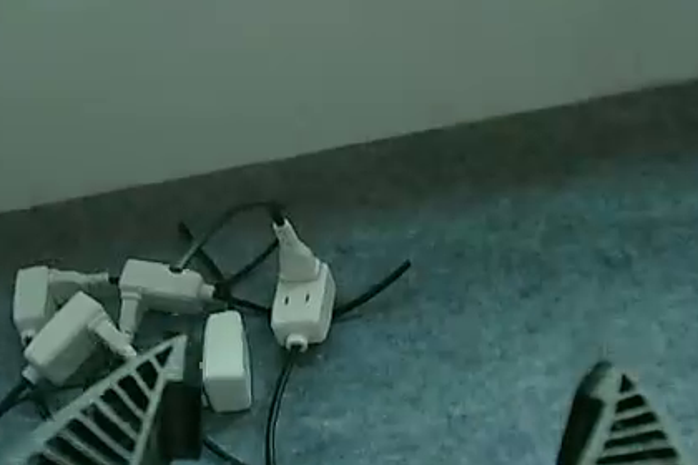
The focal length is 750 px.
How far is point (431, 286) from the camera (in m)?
0.425
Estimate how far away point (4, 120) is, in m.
0.587
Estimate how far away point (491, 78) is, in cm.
56.9
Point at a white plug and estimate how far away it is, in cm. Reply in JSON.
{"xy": [82, 324], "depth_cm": 41.8}
